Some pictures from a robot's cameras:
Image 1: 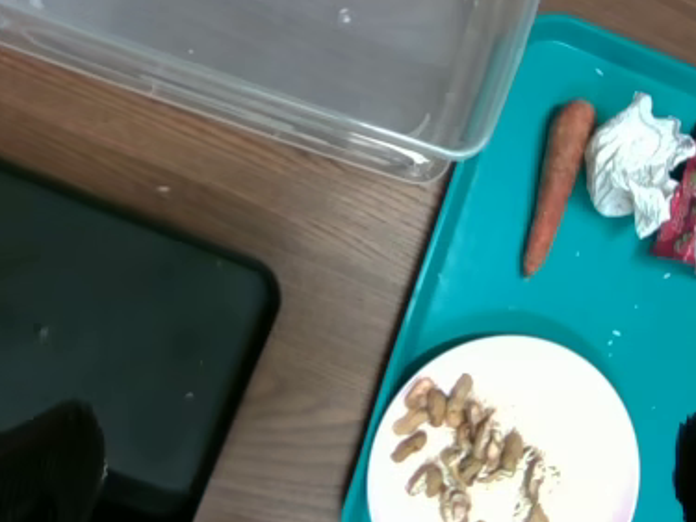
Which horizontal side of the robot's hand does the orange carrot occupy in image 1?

right

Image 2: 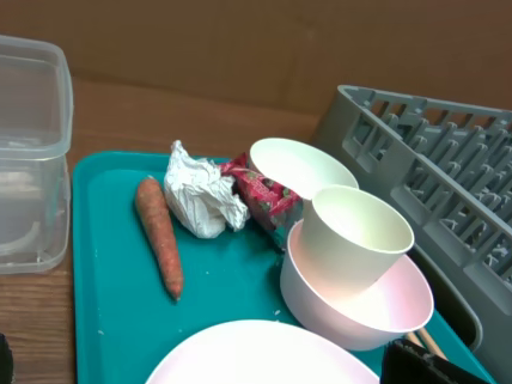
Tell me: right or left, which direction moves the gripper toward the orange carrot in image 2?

left

